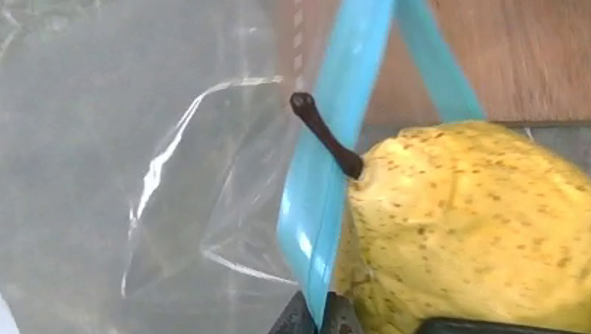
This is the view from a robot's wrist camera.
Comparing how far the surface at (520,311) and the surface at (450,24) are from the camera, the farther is the surface at (450,24).
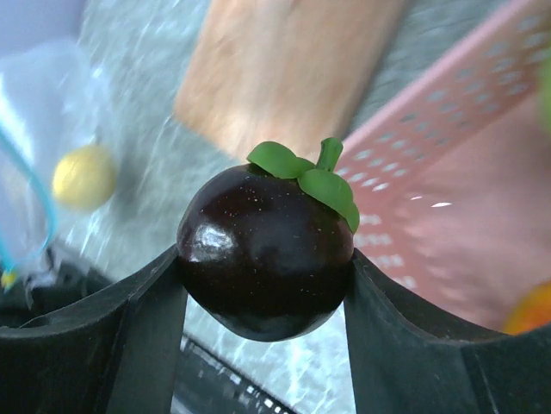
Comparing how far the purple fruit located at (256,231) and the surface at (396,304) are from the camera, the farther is the purple fruit located at (256,231).
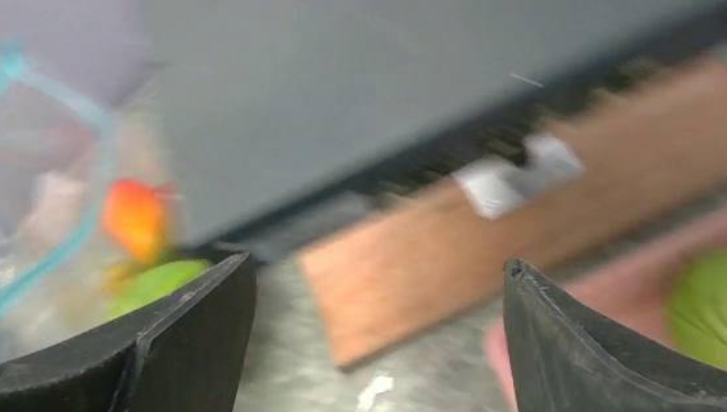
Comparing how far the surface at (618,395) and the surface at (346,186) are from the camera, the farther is the surface at (346,186).
